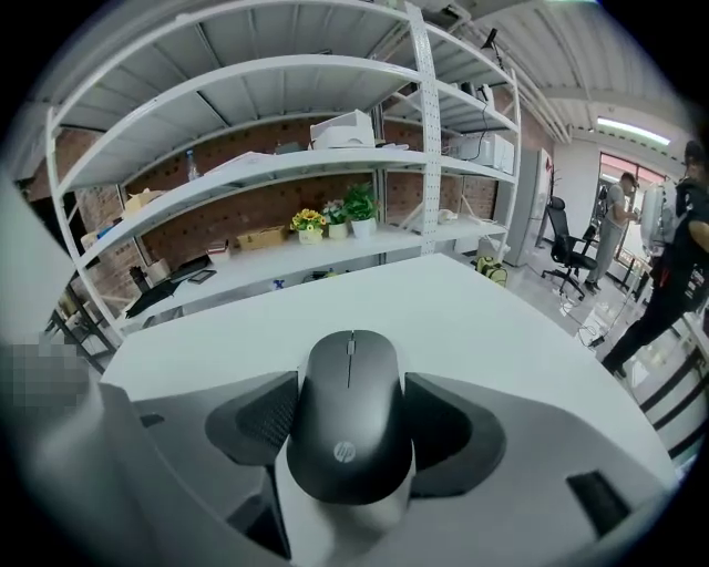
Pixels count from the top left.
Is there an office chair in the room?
Yes, there is a black office chair on the right.

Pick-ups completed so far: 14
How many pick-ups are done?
14 pick-ups have been completed so far.

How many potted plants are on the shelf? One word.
Three

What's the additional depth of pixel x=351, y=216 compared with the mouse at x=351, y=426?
About 74.8 centimeters

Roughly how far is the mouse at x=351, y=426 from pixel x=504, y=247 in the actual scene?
About 199.3 centimeters

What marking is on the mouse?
A round HP logo

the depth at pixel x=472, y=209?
About 178.2 centimeters

